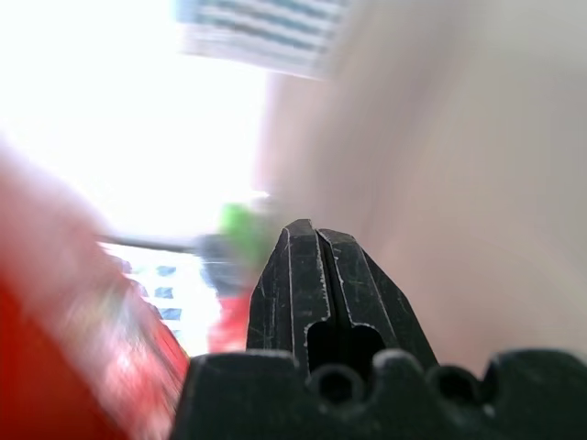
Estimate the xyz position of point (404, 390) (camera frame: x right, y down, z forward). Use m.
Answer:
(0.018, 0.026, 0.055)

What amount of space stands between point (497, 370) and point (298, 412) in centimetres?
3.2

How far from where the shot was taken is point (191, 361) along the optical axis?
2.35 inches

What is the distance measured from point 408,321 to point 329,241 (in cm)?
2.5

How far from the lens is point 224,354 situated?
60mm

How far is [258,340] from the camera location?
64mm

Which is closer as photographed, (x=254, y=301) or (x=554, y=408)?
(x=554, y=408)

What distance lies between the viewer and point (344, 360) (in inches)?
2.59

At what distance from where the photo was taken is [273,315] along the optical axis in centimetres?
6.6

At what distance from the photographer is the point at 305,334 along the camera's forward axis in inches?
2.38

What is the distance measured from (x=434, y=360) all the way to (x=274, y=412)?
1.15 inches

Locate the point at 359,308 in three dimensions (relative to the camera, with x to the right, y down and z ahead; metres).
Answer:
(0.013, 0.016, 0.066)

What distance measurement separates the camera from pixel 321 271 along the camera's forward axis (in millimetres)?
72

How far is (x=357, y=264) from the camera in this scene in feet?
0.244

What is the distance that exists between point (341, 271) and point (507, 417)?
0.035m

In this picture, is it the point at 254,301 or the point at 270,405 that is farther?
the point at 254,301

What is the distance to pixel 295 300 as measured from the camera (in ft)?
0.216

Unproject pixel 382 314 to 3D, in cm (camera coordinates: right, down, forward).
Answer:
(1.7, 1.7, 6.5)

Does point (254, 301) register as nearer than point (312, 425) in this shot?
No
